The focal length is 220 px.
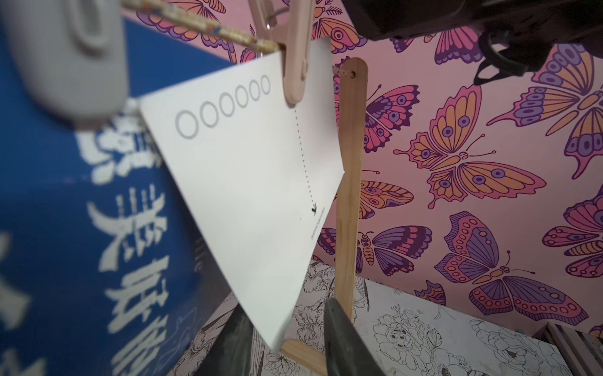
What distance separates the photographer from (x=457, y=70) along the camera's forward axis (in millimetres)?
461

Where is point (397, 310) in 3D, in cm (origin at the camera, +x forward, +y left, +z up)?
(52.8, -22.1, -26.7)

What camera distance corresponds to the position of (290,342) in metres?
0.434

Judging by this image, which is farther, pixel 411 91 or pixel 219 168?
pixel 411 91

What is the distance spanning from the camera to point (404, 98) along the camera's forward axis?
20.27 inches

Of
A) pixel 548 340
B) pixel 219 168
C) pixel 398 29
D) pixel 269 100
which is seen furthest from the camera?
pixel 548 340

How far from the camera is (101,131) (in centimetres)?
4.2

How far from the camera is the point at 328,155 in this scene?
162 millimetres

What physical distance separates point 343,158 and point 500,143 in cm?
41.9

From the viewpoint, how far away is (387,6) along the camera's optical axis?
0.155 meters

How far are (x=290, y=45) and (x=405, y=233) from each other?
600mm

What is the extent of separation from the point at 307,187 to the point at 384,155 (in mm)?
490

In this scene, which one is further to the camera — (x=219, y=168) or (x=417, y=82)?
(x=417, y=82)

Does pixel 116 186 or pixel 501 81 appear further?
pixel 501 81

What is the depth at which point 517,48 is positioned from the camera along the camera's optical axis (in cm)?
17.4

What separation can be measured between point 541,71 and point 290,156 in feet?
1.828

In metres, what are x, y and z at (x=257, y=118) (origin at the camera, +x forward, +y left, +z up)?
(0.083, 0.017, 0.025)

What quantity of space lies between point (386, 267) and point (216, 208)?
67.3cm

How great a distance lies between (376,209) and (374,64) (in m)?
0.338

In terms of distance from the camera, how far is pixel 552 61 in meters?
0.405

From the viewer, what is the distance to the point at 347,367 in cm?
6.2

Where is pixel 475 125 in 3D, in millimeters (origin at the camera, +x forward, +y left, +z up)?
(476, -360, 122)

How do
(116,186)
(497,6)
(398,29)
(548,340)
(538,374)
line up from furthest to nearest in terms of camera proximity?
(548,340) > (538,374) > (398,29) > (497,6) > (116,186)
